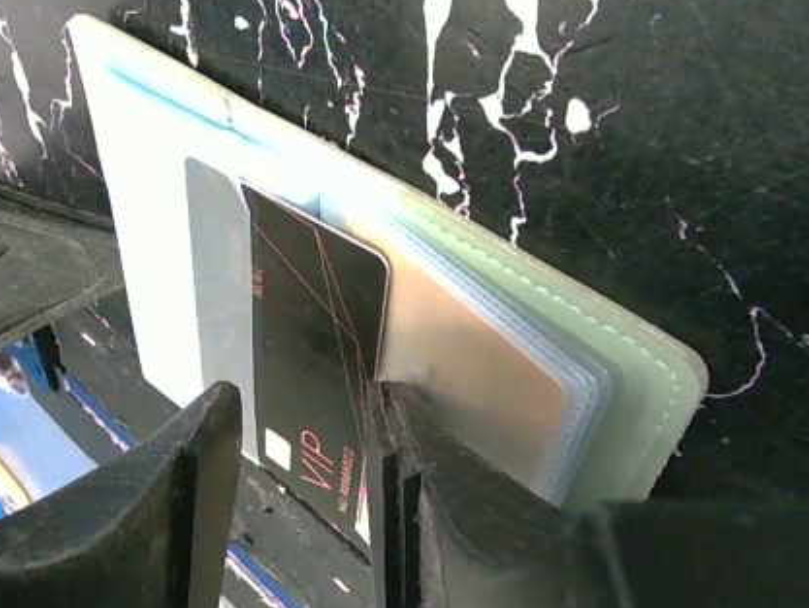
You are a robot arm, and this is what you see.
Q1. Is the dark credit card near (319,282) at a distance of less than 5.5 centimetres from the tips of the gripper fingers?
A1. yes

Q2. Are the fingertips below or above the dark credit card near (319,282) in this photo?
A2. below

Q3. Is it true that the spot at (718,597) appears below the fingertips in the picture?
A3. yes

